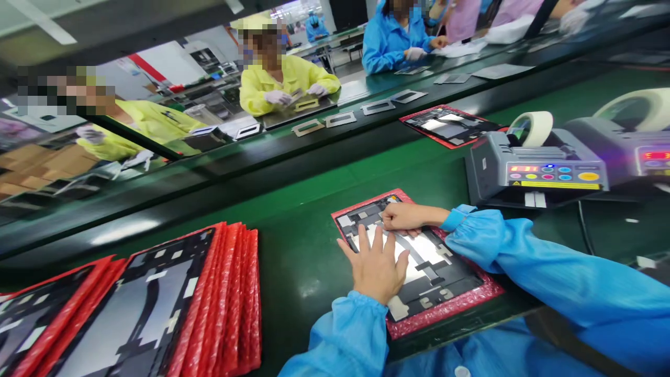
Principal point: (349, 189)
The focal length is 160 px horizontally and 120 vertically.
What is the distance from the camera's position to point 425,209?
273 mm

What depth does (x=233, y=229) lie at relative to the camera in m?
0.348

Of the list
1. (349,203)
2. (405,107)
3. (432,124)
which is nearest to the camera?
(349,203)

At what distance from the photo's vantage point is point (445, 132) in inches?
20.14

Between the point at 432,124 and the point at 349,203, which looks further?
the point at 432,124

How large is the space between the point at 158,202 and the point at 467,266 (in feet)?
3.429

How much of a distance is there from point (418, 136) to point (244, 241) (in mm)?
620

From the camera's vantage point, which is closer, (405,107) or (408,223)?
(408,223)

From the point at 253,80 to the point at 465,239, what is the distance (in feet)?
4.269

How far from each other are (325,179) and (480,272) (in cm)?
44.5

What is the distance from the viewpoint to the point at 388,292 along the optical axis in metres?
0.246

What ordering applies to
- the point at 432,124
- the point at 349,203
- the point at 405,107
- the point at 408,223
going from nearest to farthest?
the point at 408,223 → the point at 349,203 → the point at 432,124 → the point at 405,107

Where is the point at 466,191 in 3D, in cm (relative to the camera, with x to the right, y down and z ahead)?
(26.2, 0.6, 36.8)

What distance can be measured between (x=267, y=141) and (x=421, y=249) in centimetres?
87.0

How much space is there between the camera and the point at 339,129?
2.247ft

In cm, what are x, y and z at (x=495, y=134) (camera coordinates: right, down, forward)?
(26.9, -13.4, 30.2)

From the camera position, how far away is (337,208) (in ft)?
1.380

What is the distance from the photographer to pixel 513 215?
1.007 feet

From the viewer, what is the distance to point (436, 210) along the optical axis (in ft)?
0.887

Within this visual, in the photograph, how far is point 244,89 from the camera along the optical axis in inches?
35.81

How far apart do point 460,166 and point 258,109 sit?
1.016 metres

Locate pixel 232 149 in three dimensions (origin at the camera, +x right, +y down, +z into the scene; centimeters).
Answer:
(-59.6, -27.5, 83.3)
